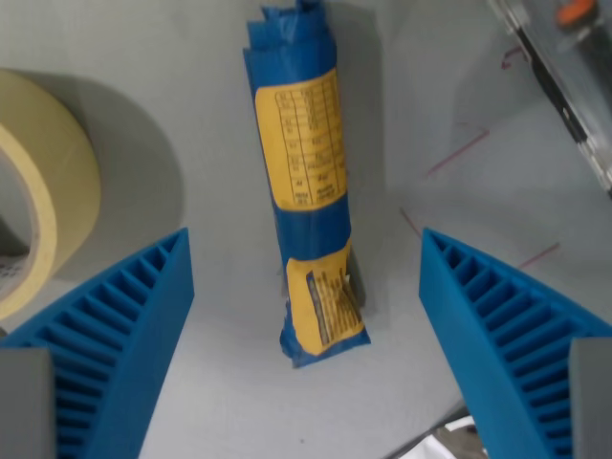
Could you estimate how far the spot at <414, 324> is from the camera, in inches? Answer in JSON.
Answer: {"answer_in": 11.2}
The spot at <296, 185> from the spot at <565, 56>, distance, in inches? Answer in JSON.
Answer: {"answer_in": 4.5}
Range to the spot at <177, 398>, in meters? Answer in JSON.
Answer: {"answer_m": 0.303}
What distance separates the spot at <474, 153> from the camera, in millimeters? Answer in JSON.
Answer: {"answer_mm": 251}
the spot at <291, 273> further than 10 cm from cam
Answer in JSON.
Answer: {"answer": true}
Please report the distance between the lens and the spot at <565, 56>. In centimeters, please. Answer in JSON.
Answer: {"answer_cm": 22.5}
